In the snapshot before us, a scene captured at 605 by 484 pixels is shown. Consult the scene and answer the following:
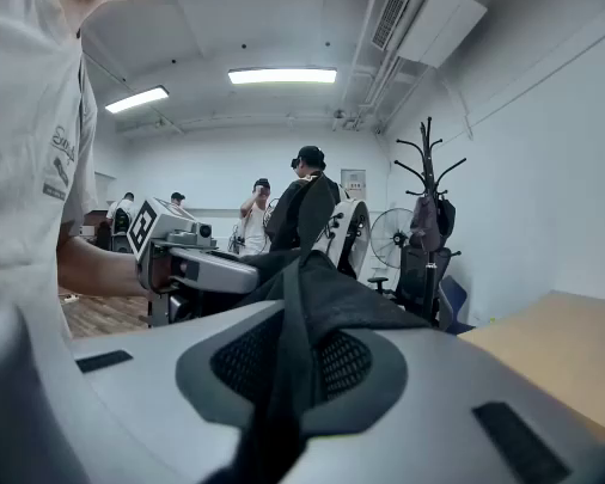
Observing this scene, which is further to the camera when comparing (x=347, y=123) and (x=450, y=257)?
(x=347, y=123)

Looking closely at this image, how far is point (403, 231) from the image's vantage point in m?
2.172

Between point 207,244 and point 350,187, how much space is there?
10.250 ft

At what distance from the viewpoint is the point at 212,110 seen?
2416 millimetres

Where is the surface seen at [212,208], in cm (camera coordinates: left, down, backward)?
(163.4, -57.3, -301.0)

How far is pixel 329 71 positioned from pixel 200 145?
2.726 metres

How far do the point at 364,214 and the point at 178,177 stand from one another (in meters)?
3.540

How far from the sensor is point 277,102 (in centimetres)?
237.1

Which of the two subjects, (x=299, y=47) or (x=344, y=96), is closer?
(x=299, y=47)

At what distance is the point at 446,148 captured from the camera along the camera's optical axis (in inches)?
60.25

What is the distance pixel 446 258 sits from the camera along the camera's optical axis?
1.390 m

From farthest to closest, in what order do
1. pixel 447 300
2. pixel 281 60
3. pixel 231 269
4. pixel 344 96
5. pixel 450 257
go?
pixel 344 96 > pixel 281 60 > pixel 450 257 > pixel 447 300 > pixel 231 269

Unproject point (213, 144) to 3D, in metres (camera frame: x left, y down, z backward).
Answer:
(1.698, -1.809, -2.869)

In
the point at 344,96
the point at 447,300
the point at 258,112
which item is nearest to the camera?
the point at 447,300

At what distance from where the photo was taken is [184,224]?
8.01 inches

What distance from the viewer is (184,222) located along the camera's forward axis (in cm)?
20.3

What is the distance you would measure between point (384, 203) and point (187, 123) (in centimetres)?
399.9

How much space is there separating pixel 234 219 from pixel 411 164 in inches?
118.37

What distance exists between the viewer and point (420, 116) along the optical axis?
1797 millimetres

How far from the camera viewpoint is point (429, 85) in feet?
4.672

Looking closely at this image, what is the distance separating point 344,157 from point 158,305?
333.9 centimetres

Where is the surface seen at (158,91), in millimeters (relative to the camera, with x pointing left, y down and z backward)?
(1830, -1809, -1396)

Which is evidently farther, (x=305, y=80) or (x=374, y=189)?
(x=374, y=189)
